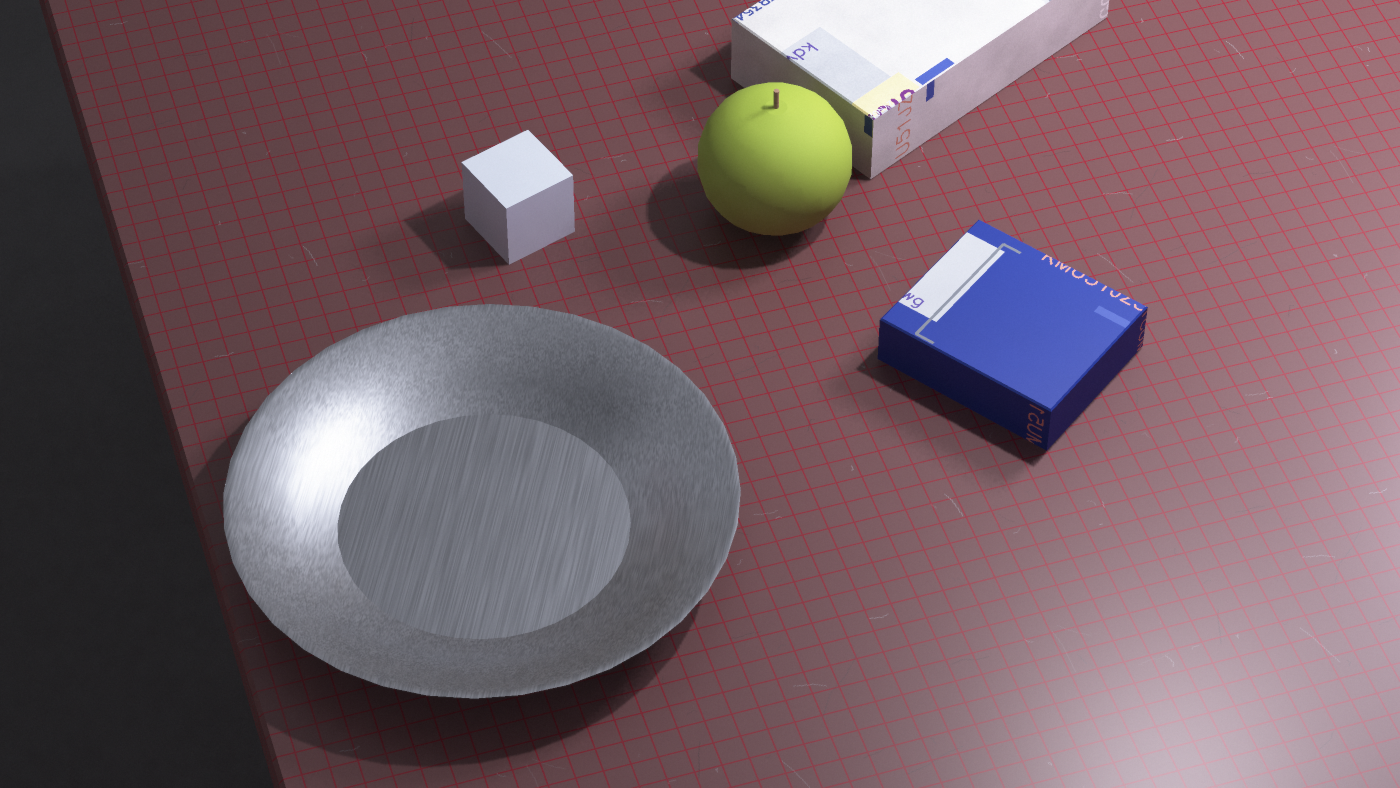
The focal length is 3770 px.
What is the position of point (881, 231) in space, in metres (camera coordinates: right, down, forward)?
(0.083, -0.075, 1.731)

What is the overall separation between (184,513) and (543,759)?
3.273 ft

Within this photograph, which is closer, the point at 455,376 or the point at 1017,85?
the point at 455,376

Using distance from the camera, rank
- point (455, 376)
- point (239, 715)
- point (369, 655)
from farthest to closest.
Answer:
point (239, 715)
point (455, 376)
point (369, 655)

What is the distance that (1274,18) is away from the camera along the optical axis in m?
1.829

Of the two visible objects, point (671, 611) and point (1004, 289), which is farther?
point (1004, 289)

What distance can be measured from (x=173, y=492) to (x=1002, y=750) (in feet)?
3.533

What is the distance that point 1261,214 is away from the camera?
5.707ft

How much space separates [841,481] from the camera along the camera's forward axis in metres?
1.630

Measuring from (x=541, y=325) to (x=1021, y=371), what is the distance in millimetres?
212

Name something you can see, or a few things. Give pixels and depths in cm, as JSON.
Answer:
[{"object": "block", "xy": [518, 196], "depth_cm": 169.5}, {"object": "plate", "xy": [481, 501], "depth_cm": 161.7}]

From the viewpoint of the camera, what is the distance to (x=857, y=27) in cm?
176.5

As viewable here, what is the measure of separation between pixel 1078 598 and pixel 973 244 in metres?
0.187

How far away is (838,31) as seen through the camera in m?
1.763

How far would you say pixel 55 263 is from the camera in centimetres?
263.9

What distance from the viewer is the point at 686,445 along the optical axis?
63.81 inches

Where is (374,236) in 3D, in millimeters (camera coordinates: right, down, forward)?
(-149, -72, 1728)

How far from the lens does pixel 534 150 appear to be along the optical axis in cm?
171.4
